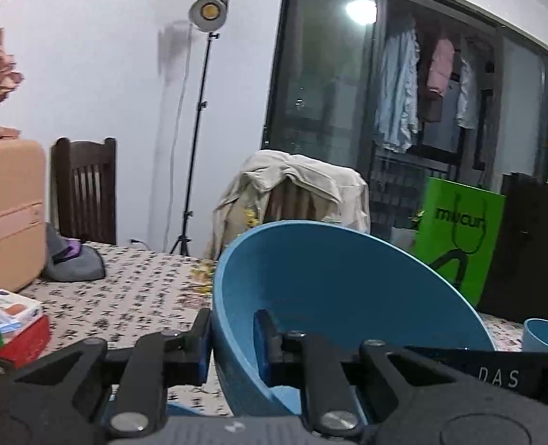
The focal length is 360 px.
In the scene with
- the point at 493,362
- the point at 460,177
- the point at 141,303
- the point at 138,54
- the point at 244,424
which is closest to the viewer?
the point at 244,424

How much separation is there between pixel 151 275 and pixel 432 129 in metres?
4.083

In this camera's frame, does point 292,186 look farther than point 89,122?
Yes

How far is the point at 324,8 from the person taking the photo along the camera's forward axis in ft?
6.858

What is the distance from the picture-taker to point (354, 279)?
8.75 inches

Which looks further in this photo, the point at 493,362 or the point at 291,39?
the point at 291,39

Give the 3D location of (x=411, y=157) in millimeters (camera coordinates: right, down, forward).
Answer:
(1627, -760, 3970)

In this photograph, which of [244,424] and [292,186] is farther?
[292,186]

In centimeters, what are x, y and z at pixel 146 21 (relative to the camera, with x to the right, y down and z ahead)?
(-56.0, -93.3, 138.9)

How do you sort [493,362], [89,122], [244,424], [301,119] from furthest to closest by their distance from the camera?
1. [301,119]
2. [89,122]
3. [493,362]
4. [244,424]

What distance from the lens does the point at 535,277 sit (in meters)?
0.693

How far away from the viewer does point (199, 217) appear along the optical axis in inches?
79.37

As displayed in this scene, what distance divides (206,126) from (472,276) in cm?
163.4

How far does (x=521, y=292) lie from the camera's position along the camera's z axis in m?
0.713

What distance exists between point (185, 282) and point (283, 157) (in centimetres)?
90.4

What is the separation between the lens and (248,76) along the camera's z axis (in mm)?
1994

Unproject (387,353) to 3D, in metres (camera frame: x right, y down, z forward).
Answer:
(0.032, 0.035, 0.091)

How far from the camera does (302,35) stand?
2.121 m

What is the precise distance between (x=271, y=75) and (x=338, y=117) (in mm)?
524

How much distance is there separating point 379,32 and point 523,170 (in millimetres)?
1637

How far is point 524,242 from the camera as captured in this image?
0.701 metres

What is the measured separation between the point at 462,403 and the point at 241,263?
0.131 metres

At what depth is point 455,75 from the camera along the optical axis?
9.509 ft
